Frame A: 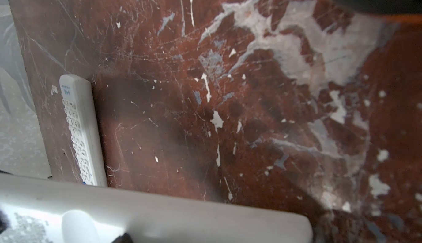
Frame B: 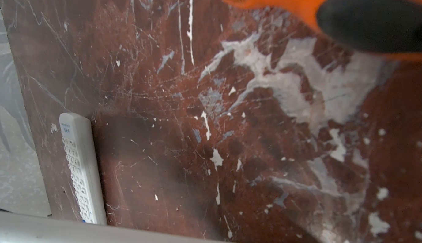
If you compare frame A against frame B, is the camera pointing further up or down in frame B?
Up
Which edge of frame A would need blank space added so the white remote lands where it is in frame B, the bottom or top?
Top
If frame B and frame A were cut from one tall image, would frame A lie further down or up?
Down
